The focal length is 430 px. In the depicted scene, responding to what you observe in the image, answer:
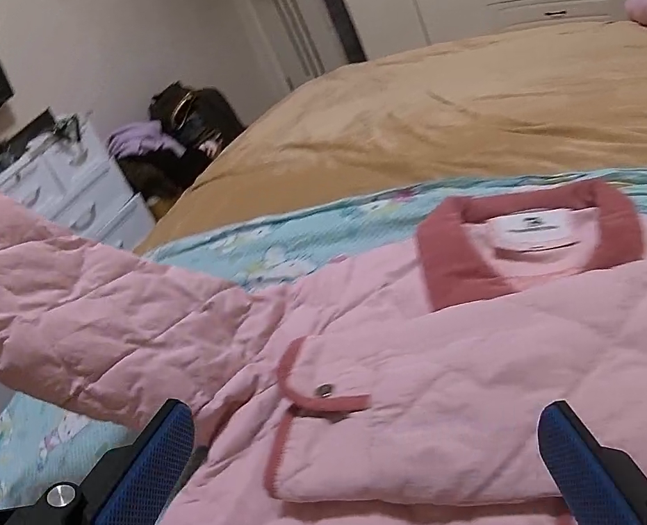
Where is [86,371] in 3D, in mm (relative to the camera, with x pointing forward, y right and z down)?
(299, -194, 84)

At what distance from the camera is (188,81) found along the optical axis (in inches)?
97.98

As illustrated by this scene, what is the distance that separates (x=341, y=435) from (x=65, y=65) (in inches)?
87.62

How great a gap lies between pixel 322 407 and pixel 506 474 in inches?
5.35

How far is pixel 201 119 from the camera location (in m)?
2.113

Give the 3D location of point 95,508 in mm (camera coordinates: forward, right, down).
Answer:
(65, -47, 47)

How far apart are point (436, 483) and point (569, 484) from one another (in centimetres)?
15.6

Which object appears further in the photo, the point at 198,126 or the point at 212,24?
the point at 212,24

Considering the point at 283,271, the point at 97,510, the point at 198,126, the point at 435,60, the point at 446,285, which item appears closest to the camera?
the point at 97,510

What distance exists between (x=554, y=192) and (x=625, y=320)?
8.85 inches

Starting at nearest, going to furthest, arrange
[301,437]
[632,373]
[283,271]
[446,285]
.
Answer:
1. [632,373]
2. [301,437]
3. [446,285]
4. [283,271]

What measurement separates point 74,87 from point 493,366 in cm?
222.7

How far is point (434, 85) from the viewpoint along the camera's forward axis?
3.342 feet

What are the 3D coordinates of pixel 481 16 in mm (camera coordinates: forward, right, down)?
(2065, 879, -1458)

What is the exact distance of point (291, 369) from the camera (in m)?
0.322

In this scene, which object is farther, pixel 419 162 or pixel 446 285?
pixel 419 162

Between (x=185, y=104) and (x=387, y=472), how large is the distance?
2.242 meters

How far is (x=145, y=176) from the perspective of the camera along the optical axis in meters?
1.634

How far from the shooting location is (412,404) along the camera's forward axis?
0.847ft

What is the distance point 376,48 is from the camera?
7.865ft

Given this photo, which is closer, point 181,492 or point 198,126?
point 181,492

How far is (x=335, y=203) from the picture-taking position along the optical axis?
0.638 meters

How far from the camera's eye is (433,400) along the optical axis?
0.253 metres
